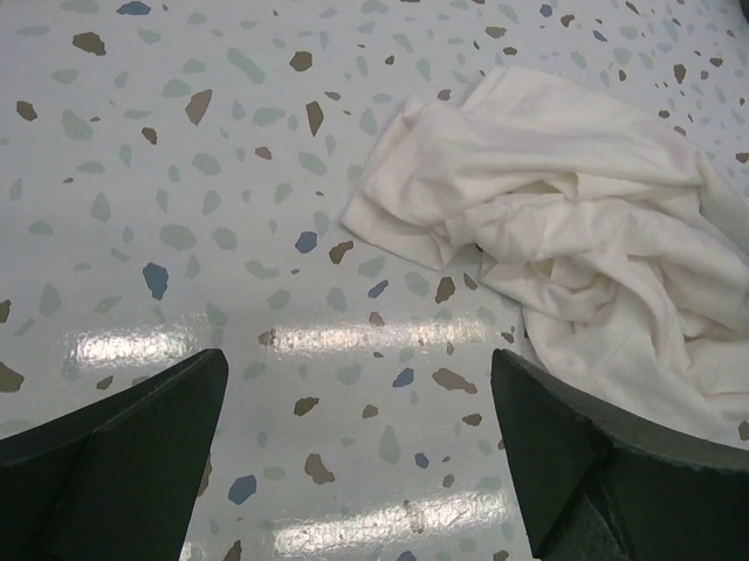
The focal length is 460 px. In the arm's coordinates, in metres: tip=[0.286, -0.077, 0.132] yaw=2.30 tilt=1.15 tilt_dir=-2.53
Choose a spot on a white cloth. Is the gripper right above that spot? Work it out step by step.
White cloth: pixel (604, 222)
Going straight down, the gripper lands at: (310, 386)
Gap right in the picture ≈ 0.184 m
Gap up in the picture ≈ 0.107 m
Picture right, in the arm's axes = (cos(yaw), sin(yaw)) = (cos(2.30), sin(2.30)) = (-0.666, 0.746)
Picture up, in the arm's axes = (-sin(yaw), cos(yaw)) = (-0.746, -0.666)
Move = gap right × picture right + gap up × picture up = 0.184 × (-0.666, 0.746) + 0.107 × (-0.746, -0.666) = (-0.202, 0.066) m
Target = tip + move = (0.286, -0.077) + (-0.202, 0.066) = (0.084, -0.011) m
Length of the move = √((-0.202)² + 0.066²) = 0.213 m
Lined up (within 0.02 m)? 0.213 ≥ 0.02, so no
